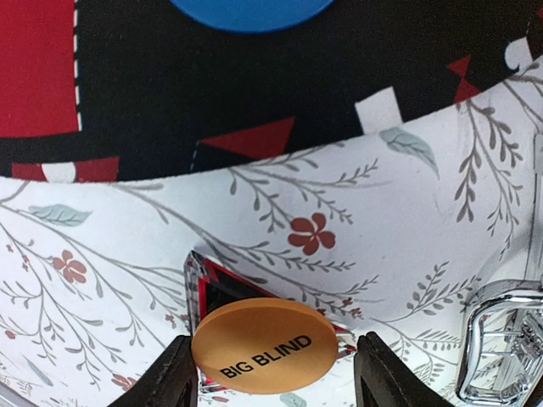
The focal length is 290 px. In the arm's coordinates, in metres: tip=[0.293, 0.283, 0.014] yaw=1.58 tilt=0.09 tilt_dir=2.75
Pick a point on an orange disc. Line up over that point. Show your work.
Orange disc: at (257, 345)
Going straight down, the gripper lands at: (276, 349)
Error right in the image ≈ -0.006 m
Error up in the image ≈ 0.012 m
Image right, in the arm's axes = (cos(yaw), sin(yaw)) = (cos(1.58), sin(1.58)) = (-0.009, 1.000)
Image up, in the arm's axes = (-sin(yaw), cos(yaw)) = (-1.000, -0.009)
Move = error right × image right + error up × image up = -0.006 × (-0.009, 1.000) + 0.012 × (-1.000, -0.009) = (-0.012, -0.006) m
Goal = tip + move = (0.293, 0.283) + (-0.012, -0.006) = (0.281, 0.277) m
Length of the move = √((-0.012)² + (-0.006)²) = 0.013 m
Lined up to begin with (within 0.02 m)? 0.013 < 0.02, so yes
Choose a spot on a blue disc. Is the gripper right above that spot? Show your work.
Blue disc: at (238, 16)
Going straight down, the gripper lands at: (276, 349)
Error right in the image ≈ -0.007 m
Error up in the image ≈ 0.102 m
Image right, in the arm's axes = (cos(yaw), sin(yaw)) = (cos(1.58), sin(1.58)) = (-0.009, 1.000)
Image up, in the arm's axes = (-sin(yaw), cos(yaw)) = (-1.000, -0.009)
Move = error right × image right + error up × image up = -0.007 × (-0.009, 1.000) + 0.102 × (-1.000, -0.009) = (-0.102, -0.008) m
Goal = tip + move = (0.293, 0.283) + (-0.102, -0.008) = (0.191, 0.275) m
Length of the move = √((-0.102)² + (-0.008)²) = 0.102 m
Lined up (within 0.02 m)? 0.102 ≥ 0.02, so no
